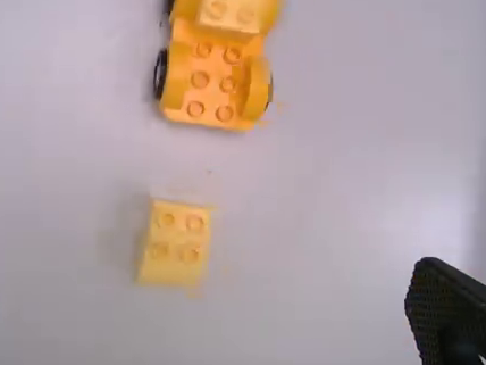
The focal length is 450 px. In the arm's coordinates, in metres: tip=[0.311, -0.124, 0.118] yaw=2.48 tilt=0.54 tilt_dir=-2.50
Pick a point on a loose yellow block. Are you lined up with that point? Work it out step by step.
Loose yellow block: at (177, 243)
Where the gripper would land: (155, 207)
Error right in the image ~ 0.011 m
Error up in the image ~ -0.019 m
Image right, in the arm's axes = (cos(yaw), sin(yaw)) = (cos(2.48), sin(2.48)) = (-0.789, 0.614)
Image up, in the arm's axes = (-sin(yaw), cos(yaw)) = (-0.614, -0.789)
Move = error right * image right + error up * image up = 0.011 * (-0.789, 0.614) + (-0.019) * (-0.614, -0.789) = (0.003, 0.022) m
Goal = tip + move = (0.311, -0.124) + (0.003, 0.022) = (0.314, -0.102) m
Distance to move = sqrt(0.003**2 + 0.022**2) = 0.022 m
Lined up (within 0.02 m)? 0.022 >= 0.02, so no
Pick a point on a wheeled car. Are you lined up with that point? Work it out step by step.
Wheeled car: at (215, 65)
Where the gripper would land: (155, 207)
Error right in the image ~ 0.031 m
Error up in the image ~ 0.075 m
Image right, in the arm's axes = (cos(yaw), sin(yaw)) = (cos(2.48), sin(2.48)) = (-0.789, 0.614)
Image up, in the arm's axes = (-sin(yaw), cos(yaw)) = (-0.614, -0.789)
Move = error right * image right + error up * image up = 0.031 * (-0.789, 0.614) + 0.075 * (-0.614, -0.789) = (-0.071, -0.040) m
Goal = tip + move = (0.311, -0.124) + (-0.071, -0.040) = (0.240, -0.164) m
Distance to move = sqrt((-0.071)**2 + (-0.040)**2) = 0.081 m
Lined up (within 0.02 m)? 0.081 >= 0.02, so no
